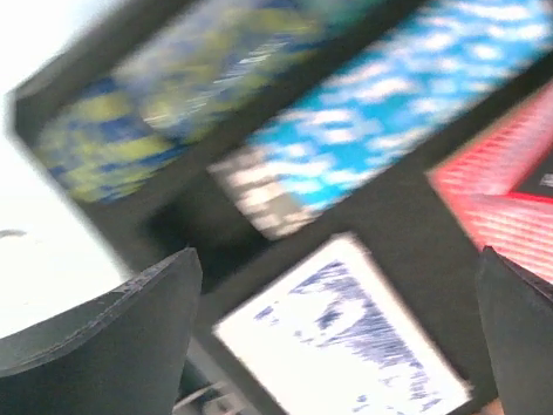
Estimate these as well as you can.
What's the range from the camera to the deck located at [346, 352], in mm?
The deck located at [346, 352] sits about 208 mm away.
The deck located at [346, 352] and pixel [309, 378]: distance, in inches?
~0.8 in
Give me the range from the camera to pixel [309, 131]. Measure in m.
0.181 m.
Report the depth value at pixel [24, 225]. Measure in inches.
About 10.8 in.
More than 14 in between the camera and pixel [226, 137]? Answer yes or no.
No.
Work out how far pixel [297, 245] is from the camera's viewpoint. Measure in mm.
Looks like 206 mm.
